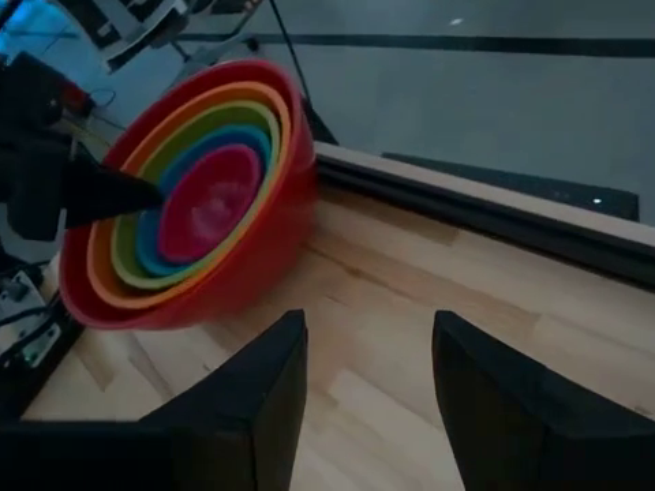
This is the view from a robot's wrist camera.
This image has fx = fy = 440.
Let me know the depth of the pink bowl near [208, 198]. It's 429 millimetres away.
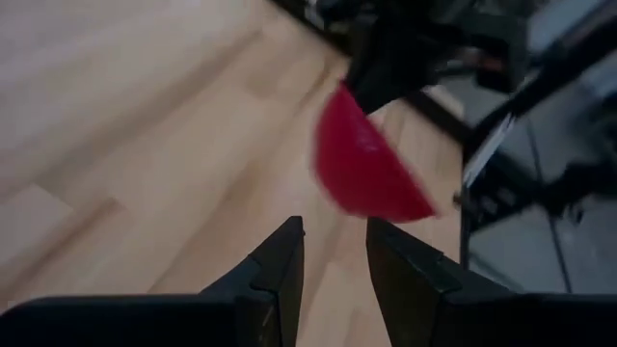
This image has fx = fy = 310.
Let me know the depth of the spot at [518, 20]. It's 175 millimetres away.
